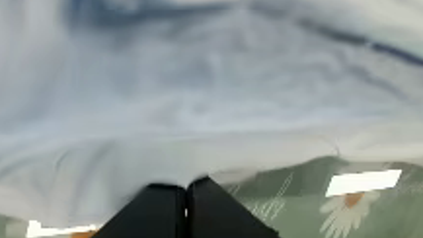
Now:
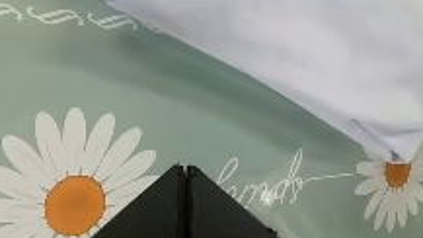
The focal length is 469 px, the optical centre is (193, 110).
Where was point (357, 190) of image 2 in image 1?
[321, 209]
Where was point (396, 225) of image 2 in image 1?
[343, 237]
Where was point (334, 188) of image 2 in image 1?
[307, 208]
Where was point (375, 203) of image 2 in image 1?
[333, 220]
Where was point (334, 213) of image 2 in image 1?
[301, 228]
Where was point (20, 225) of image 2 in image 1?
out of view
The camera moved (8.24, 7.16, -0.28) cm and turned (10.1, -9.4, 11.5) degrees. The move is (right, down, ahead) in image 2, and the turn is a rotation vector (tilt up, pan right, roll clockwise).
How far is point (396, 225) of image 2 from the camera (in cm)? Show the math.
Same point in image 1: (343, 237)
Lens distortion: small
Without the rotation = (343, 237) rotated by (-10.1, 9.4, -11.5) degrees = (482, 298)
Disparity in x = 482 - 396 = 86 px
Pixels from centre = 482 - 193 = 289 px
Depth = (focal length · move right - pixels from centre · move ahead) / disparity = (469 · 8.24 - 289 · (-0.28)) / 86 = (3864.56 - (-80.92)) / 86 = 3945.48 / 86 = 45.9 cm
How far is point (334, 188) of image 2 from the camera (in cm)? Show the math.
Same point in image 1: (307, 208)
Lens distortion: small
Without the rotation = (307, 208) rotated by (-10.1, 9.4, -11.5) degrees = (430, 271)
Disparity in x = 430 - 334 = 96 px
Pixels from centre = 430 - 193 = 237 px
Depth = (focal length · move right - pixels from centre · move ahead) / disparity = (469 · 8.24 - 237 · (-0.28)) / 96 = (3864.56 - (-66.36)) / 96 = 3930.92 / 96 = 40.9 cm
